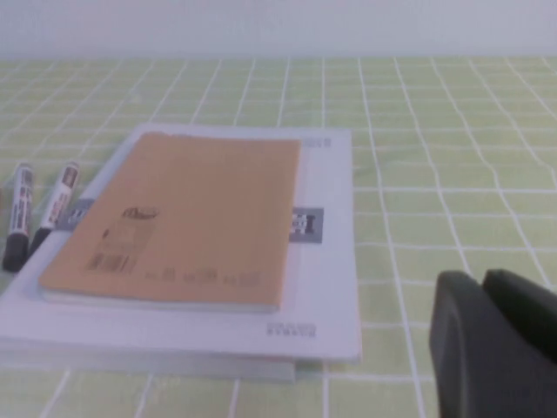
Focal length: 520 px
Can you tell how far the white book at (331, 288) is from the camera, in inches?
I'd say 12.4 inches.
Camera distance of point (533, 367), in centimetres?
7.4 centimetres or so.
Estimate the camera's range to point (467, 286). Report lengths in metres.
The camera is 0.104 metres from point (467, 286).
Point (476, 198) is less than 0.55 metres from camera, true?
yes
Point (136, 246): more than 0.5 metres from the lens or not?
no
